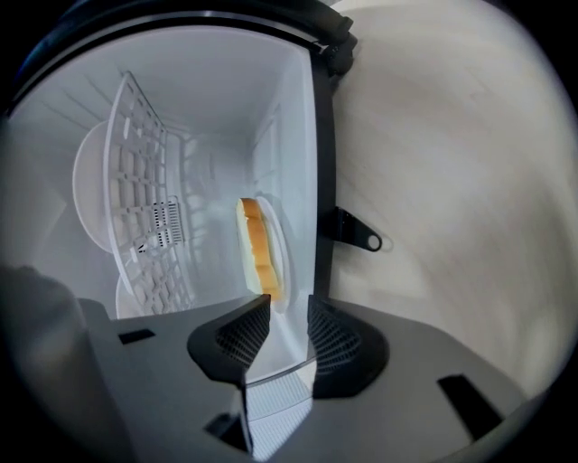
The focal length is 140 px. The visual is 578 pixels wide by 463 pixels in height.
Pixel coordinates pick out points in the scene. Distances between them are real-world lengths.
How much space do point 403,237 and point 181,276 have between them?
14.16 inches

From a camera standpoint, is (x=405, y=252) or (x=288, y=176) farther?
(x=288, y=176)

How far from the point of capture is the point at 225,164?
23.8cm

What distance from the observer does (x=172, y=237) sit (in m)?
0.22

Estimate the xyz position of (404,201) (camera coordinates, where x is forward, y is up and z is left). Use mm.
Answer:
(83, 22, -87)

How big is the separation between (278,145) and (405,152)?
0.389 feet

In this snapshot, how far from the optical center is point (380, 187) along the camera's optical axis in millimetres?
98

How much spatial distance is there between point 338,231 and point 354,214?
2.6cm

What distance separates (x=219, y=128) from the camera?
0.646ft

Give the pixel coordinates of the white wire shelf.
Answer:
[145,217]

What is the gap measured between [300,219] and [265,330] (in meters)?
0.10

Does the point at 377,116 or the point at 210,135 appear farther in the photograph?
the point at 210,135

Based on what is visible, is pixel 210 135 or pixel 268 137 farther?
pixel 210 135

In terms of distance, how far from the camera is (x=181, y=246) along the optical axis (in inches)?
9.19

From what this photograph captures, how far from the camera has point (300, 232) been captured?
0.12 metres

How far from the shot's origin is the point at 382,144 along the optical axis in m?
0.09

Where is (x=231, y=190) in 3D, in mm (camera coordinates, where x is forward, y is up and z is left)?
(255, 81, 112)

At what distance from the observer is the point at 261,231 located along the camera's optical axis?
0.14 m
